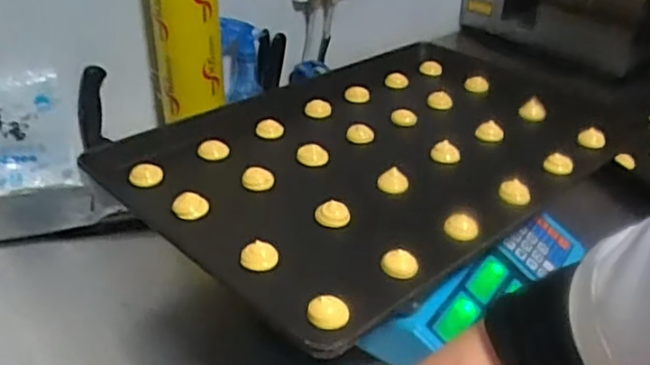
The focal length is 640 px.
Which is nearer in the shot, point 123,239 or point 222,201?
point 222,201

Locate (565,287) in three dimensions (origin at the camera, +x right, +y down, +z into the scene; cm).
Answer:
(13.4, 5.9, 35.3)

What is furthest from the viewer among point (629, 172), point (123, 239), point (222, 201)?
point (629, 172)

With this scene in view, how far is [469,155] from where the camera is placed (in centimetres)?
77.9

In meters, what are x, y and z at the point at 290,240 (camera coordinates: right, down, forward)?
(-0.039, 0.067, 0.749)

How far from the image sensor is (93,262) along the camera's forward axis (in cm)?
78.5

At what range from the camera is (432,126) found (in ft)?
2.757

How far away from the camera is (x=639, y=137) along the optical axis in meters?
1.018

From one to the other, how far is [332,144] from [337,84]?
0.164 metres

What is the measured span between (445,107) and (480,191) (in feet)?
0.599

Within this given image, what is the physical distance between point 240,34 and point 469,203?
49.1 cm

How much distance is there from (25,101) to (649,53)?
1.136m

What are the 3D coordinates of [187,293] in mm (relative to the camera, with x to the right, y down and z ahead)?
(-161, 131, 773)

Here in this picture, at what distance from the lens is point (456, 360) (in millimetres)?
345

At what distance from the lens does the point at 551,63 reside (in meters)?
1.253

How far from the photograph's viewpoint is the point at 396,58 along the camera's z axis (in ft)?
3.340

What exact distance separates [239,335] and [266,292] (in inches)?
2.24

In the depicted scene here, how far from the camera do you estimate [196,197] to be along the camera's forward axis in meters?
0.672

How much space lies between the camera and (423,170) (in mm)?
756

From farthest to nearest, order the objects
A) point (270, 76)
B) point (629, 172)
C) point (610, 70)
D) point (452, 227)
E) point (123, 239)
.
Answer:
point (610, 70), point (270, 76), point (629, 172), point (123, 239), point (452, 227)

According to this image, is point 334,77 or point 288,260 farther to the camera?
point 334,77

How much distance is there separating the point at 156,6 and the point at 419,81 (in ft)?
1.287

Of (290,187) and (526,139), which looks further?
(526,139)
